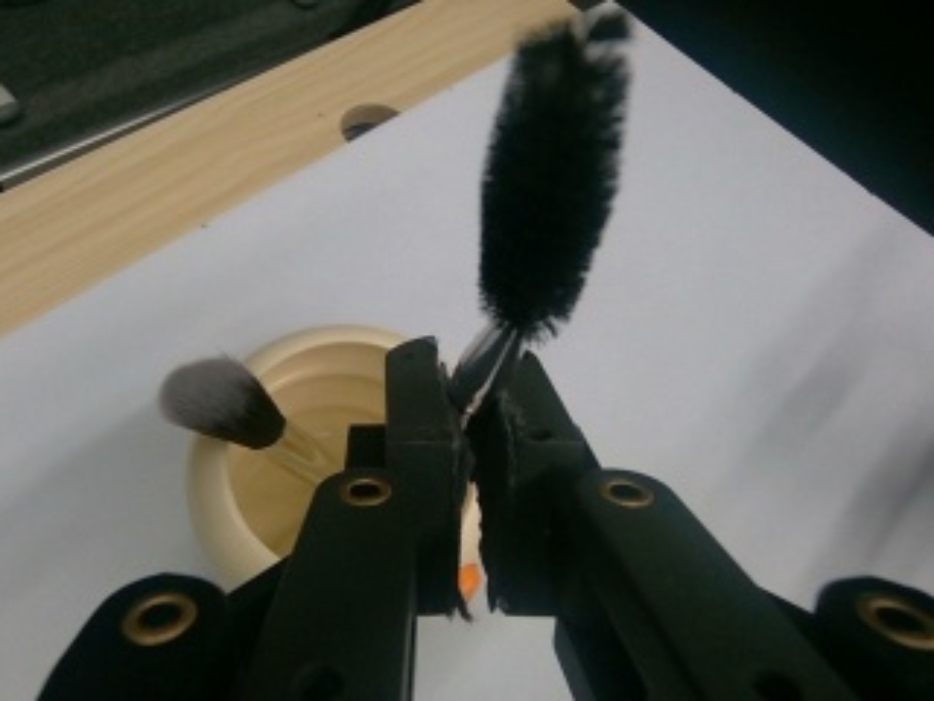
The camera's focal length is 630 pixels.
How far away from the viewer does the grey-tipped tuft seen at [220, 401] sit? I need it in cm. 17 cm or so.
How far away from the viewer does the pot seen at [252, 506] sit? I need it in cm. 19 cm or so.
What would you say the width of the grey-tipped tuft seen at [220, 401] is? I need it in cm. Just about 2 cm.
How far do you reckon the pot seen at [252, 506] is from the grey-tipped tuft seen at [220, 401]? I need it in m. Approximately 0.04 m.
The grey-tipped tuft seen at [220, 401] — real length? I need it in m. Probably 0.03 m.
